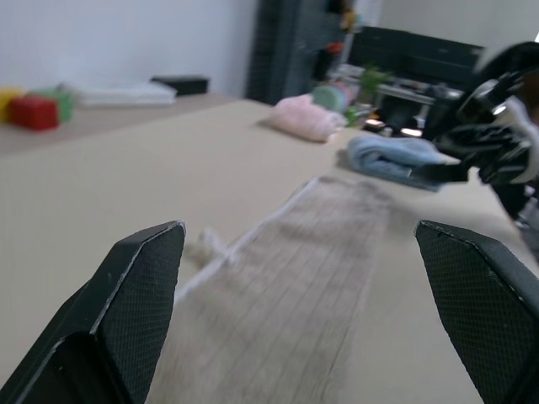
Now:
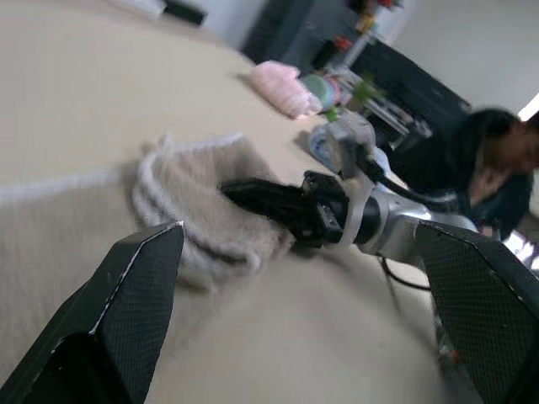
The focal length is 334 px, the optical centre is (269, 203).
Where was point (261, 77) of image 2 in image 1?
[281, 116]
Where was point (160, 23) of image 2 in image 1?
[175, 107]
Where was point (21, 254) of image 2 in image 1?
[183, 389]
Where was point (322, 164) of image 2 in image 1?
[372, 176]
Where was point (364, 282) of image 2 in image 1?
hidden
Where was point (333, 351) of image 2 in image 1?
hidden
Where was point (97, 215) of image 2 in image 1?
[220, 323]
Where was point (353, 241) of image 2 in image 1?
hidden
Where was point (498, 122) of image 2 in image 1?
[528, 55]
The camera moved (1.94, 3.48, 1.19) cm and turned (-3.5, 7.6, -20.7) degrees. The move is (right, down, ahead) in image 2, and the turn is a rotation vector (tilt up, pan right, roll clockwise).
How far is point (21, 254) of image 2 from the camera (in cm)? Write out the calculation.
Match in image 1: (183, 389)
Lens distortion: small
Corrected for the turn = (183, 389) rotated by (3.5, -7.6, 20.7) degrees = (78, 322)
Disparity in y = 322 - 254 = 68 px
Pixels from centre = 322 - 203 = 119 px
Depth = (focal length × move down - pixels from centre × move ahead) / disparity = (334 × 3.48 - 119 × 1.19) / 68 = (1162.32 - 141.61) / 68 = 1020.71 / 68 = 15.0 cm
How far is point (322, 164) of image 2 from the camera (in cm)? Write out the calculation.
Match in image 1: (372, 176)
Lens distortion: small
Corrected for the turn = (372, 176) rotated by (3.5, -7.6, 20.7) degrees = (333, 186)
Disparity in y = 186 - 164 = 22 px
Pixels from centre = 186 - 203 = -17 px
Depth = (focal length × move down - pixels from centre × move ahead) / disparity = (334 × 3.48 - (-17) × 1.19) / 22 = (1162.32 - (-20.23)) / 22 = 1182.55 / 22 = 53.8 cm
